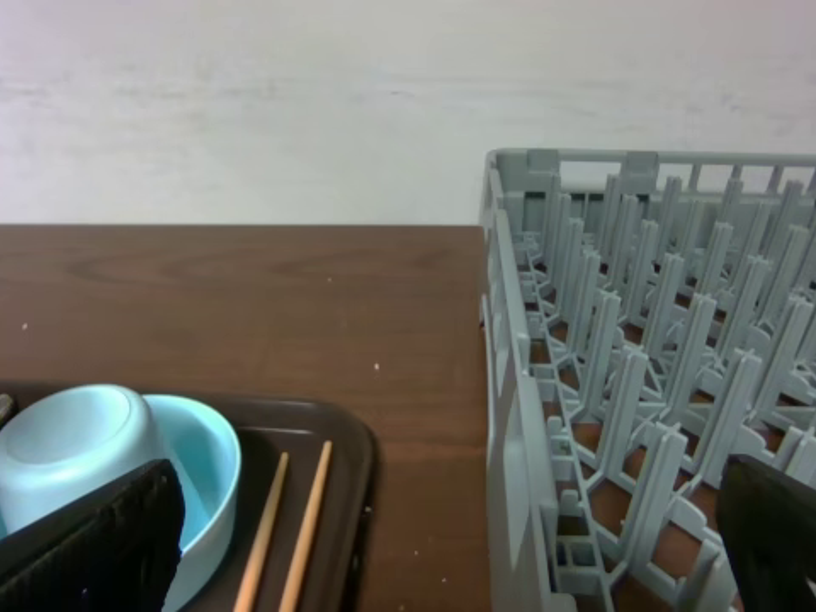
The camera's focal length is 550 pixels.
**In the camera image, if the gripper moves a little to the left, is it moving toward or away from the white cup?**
toward

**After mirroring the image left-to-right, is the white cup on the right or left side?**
right

